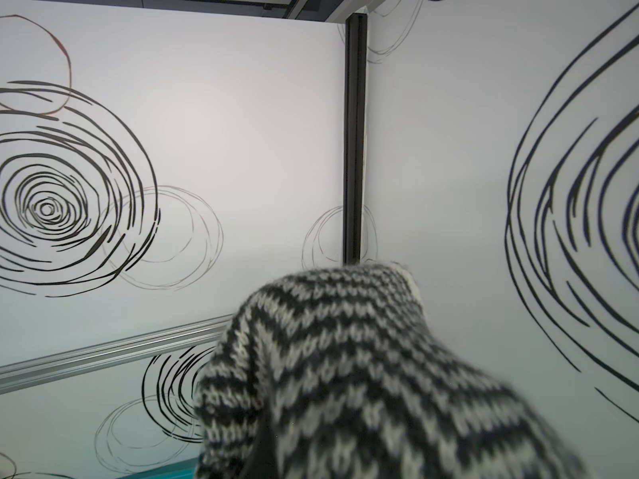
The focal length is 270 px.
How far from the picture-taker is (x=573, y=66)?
238 mm

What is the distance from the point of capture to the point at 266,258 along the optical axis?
57.1 cm

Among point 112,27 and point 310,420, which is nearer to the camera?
point 310,420

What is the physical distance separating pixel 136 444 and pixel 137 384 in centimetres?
15.1

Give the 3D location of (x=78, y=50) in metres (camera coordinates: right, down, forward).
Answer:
(-0.349, -0.256, 0.351)

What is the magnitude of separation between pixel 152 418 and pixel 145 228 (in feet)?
1.367

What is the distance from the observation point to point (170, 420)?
589 millimetres

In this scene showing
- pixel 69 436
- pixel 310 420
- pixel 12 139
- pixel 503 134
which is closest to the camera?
pixel 310 420

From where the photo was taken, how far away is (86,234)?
0.419 meters

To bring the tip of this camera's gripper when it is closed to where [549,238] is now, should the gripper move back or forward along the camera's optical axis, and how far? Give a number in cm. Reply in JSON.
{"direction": "forward", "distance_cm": 17.7}

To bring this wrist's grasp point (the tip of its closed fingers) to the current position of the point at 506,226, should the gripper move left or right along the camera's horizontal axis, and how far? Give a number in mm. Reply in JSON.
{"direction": "right", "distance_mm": 208}

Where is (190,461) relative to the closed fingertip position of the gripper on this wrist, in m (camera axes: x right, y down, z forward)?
(-0.308, 0.457, 0.531)

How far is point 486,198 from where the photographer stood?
1.070 feet

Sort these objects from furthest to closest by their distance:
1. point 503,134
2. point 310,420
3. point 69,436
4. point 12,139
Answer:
point 69,436, point 12,139, point 503,134, point 310,420

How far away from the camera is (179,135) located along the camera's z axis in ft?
1.426

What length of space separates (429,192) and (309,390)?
1.298 feet

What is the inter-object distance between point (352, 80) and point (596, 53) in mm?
355

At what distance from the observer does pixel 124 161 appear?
0.412 metres

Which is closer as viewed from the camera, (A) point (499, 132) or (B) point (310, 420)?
(B) point (310, 420)

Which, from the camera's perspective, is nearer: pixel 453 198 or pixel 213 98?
pixel 453 198

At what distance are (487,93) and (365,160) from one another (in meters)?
0.276

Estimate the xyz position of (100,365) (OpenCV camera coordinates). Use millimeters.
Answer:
(-413, 222, 465)

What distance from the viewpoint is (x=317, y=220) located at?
1.952 feet

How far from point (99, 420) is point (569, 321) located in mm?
792

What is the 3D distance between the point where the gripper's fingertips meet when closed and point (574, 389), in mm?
311

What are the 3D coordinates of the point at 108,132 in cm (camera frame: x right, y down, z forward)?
(-33.6, -15.9, 39.2)

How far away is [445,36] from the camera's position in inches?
13.53
